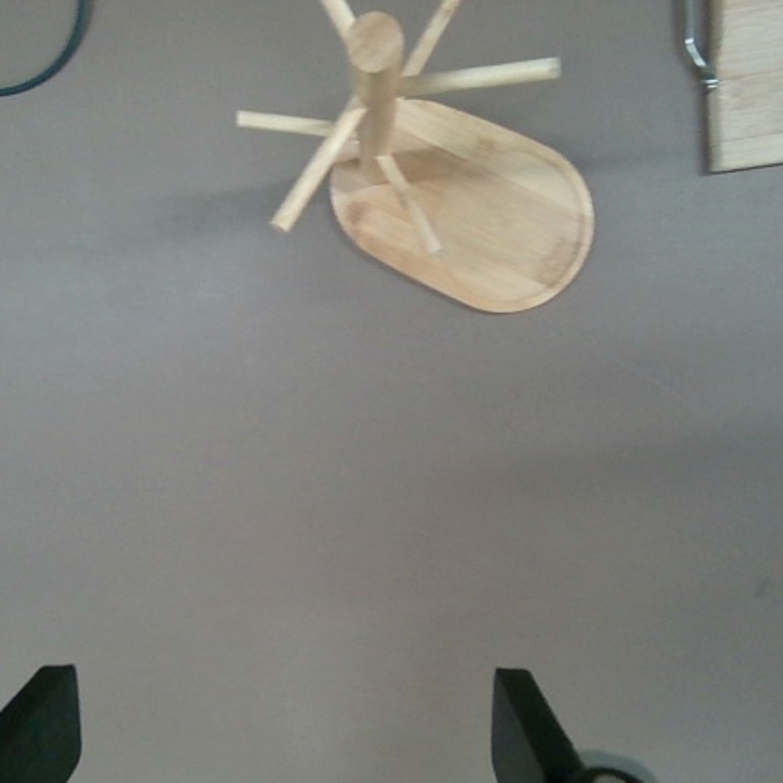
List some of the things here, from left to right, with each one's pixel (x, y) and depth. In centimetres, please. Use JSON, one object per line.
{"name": "wooden mug tree", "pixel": [484, 215], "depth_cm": 57.3}
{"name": "wooden cutting board", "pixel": [511, 217], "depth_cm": 57.2}

